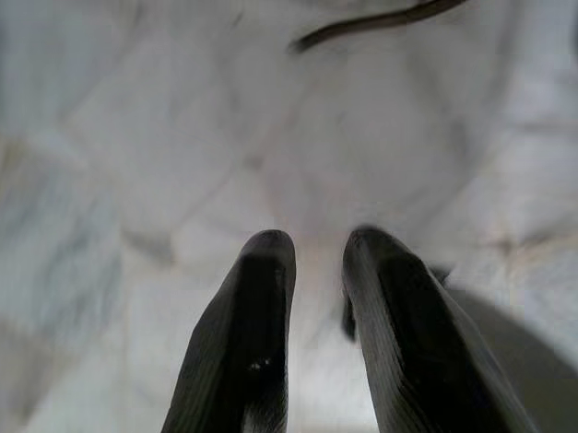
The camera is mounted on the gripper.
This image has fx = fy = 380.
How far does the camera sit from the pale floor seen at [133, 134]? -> 79.2cm
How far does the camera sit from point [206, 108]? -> 78.0cm
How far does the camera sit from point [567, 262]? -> 63.4cm
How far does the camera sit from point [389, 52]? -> 78.0cm
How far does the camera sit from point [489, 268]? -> 64.2cm
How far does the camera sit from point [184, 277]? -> 68.4cm
